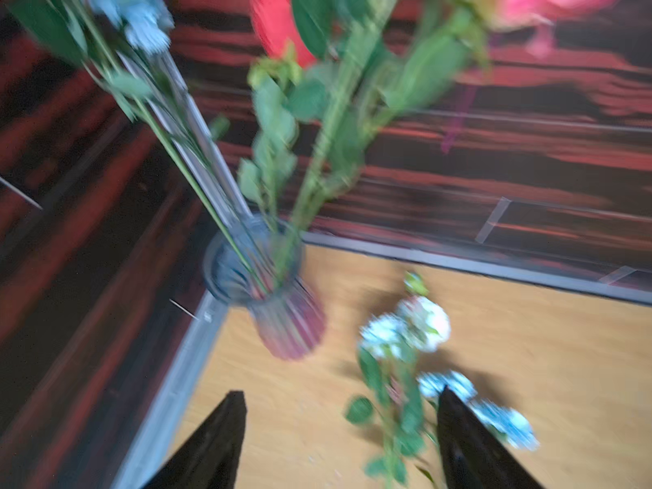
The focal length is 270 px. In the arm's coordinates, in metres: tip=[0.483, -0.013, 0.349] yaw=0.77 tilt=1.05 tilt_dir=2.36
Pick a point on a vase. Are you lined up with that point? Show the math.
Vase: pixel (260, 268)
Spot straight below the gripper: (344, 431)
Error right in the image ≈ -0.083 m
Error up in the image ≈ 0.134 m
Image right, in the arm's axes = (cos(yaw), sin(yaw)) = (cos(0.77), sin(0.77)) = (0.718, 0.696)
Image up, in the arm's axes = (-sin(yaw), cos(yaw)) = (-0.696, 0.718)
Move = error right * image right + error up * image up = -0.083 * (0.718, 0.696) + 0.134 * (-0.696, 0.718) = (-0.153, 0.038) m
New position = tip + move = (0.483, -0.013) + (-0.153, 0.038) = (0.330, 0.025) m
Length of the move = sqrt((-0.153)^2 + 0.038^2) = 0.158 m
Lined up (within 0.02 m)? 0.158 >= 0.02, so no
